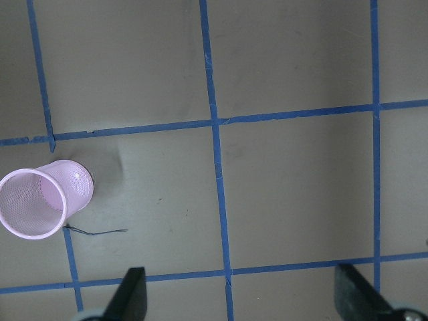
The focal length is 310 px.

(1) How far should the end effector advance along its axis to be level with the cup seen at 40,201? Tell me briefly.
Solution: Roughly 29.5 centimeters ahead of the tips.
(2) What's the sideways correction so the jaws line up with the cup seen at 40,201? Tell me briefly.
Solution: I'd say 27.1 centimeters left.
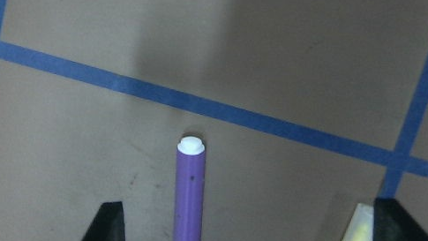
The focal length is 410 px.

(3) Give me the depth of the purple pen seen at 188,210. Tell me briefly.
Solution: Roughly 23.2 centimeters.
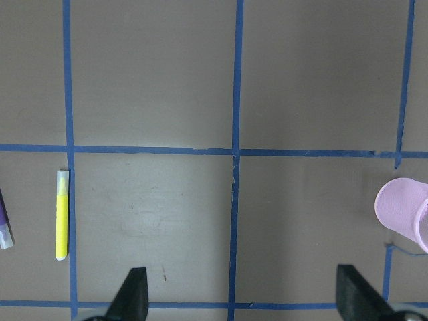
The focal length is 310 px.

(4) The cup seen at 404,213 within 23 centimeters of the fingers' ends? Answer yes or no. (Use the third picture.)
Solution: No.
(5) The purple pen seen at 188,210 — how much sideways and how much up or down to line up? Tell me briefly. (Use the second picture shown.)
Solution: 2.8 centimeters left and 3.4 centimeters down to line up with the purple pen seen at 188,210.
